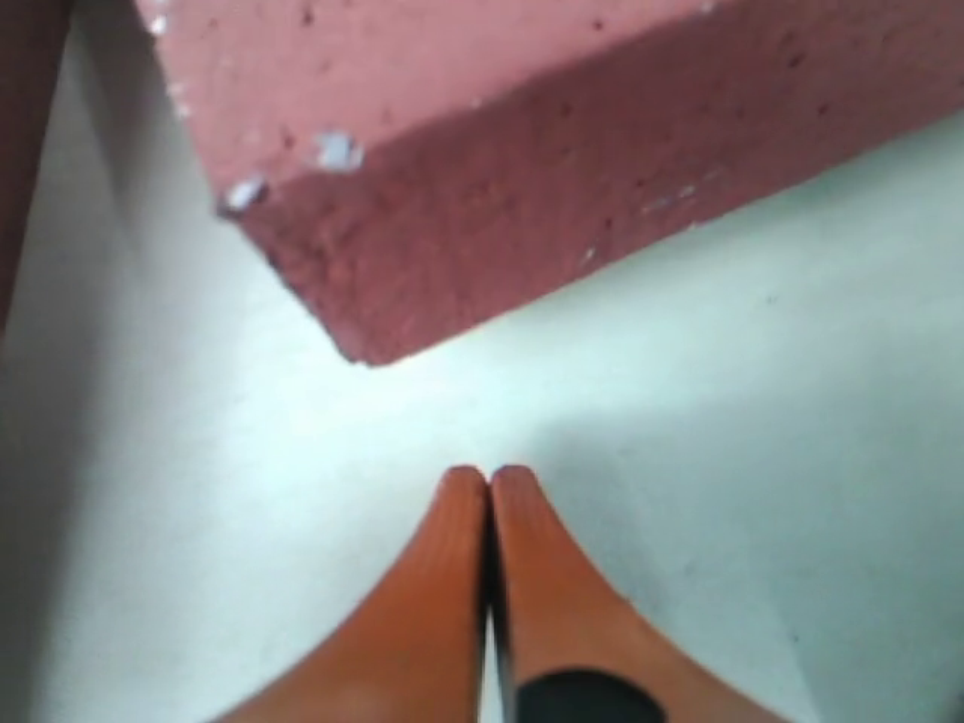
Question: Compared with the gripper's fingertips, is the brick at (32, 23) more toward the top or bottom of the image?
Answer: Top

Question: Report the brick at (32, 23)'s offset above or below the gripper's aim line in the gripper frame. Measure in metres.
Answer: Up: 0.076 metres

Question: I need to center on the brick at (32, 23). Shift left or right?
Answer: Left

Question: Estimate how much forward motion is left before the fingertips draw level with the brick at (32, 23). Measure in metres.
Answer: Approx. 0.045 metres

